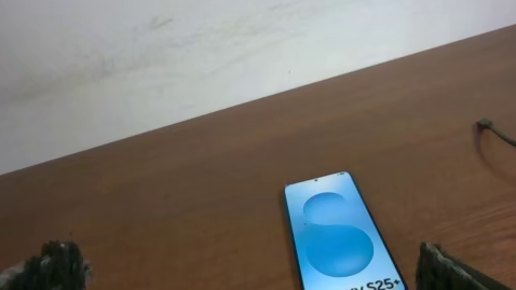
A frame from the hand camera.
**Question:** You're looking through the wrist camera. How would you move to aim straight at the phone @ <353, 282>?
**Answer:** right 0.07 meters, down 0.14 meters

**Question:** Tell me the distance from the viewpoint to the phone @ <353, 282>.
**Answer:** 0.27 meters

